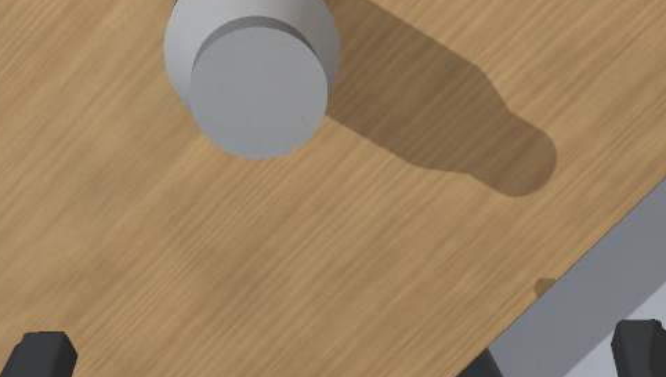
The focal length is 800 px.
> Looking at this photo, what's the depth of the bottle at 252,51 in cm? A rough figure will do.
17 centimeters
> Tell me the distance from the camera to pixel 383,75. Use cm. A rough figure will do.
31 centimeters
> 50 centimeters: is pixel 22,10 farther than that from the camera? Yes or no?
no
> Tell me the distance from the viewpoint to pixel 628,315. Use cm. A rough figure will do.
77 centimeters
> Please give distance of pixel 503,123 from the bottle at 252,51. Use cm. A rough figure will do.
18 centimeters
> What's the camera's distance to pixel 492,337 in cm? A rough figure will do.
37 centimeters
> What is the direct line distance between pixel 492,337 and pixel 503,153 in cm? A rough figure will do.
9 centimeters
